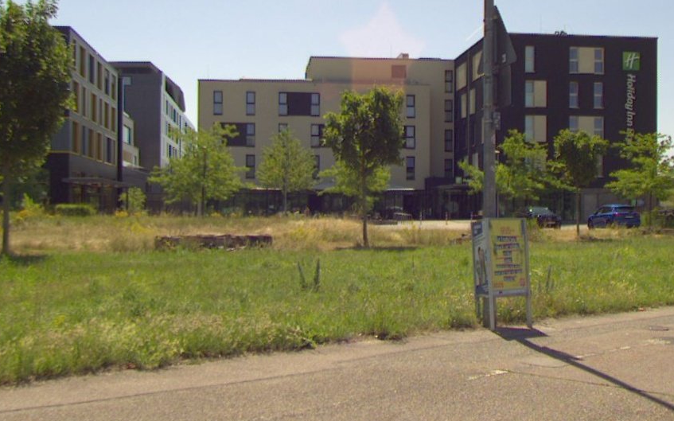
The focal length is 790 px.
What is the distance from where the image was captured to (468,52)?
77.2 meters

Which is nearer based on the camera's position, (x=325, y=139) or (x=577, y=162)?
(x=325, y=139)

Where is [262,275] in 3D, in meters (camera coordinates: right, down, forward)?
(-1.32, 1.12, 14.15)

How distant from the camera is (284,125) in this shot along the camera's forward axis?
77892 millimetres

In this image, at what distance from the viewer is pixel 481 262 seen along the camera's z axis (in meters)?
9.59

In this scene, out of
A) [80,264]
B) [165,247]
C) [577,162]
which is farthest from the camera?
[577,162]

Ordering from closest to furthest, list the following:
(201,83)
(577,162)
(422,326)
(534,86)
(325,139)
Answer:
1. (422,326)
2. (325,139)
3. (577,162)
4. (534,86)
5. (201,83)

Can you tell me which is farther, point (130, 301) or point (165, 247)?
point (165, 247)

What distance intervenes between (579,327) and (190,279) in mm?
6624

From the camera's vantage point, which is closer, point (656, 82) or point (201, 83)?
point (656, 82)

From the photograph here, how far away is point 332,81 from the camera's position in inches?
3075

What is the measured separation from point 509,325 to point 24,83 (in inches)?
584

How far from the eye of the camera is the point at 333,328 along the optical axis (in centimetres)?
826

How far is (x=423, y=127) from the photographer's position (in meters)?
78.9

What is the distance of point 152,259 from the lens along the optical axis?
18452 millimetres

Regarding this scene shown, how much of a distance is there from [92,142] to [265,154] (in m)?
18.9

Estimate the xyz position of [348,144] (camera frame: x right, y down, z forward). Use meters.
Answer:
(0.38, -2.18, 27.31)

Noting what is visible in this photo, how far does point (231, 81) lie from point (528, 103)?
28380mm

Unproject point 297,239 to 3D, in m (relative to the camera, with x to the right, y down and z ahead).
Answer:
(-1.27, 0.89, 25.28)

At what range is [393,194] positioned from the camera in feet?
258

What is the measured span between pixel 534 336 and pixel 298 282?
489 cm

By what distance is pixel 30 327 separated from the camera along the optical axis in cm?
788

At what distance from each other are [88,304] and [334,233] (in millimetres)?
21253
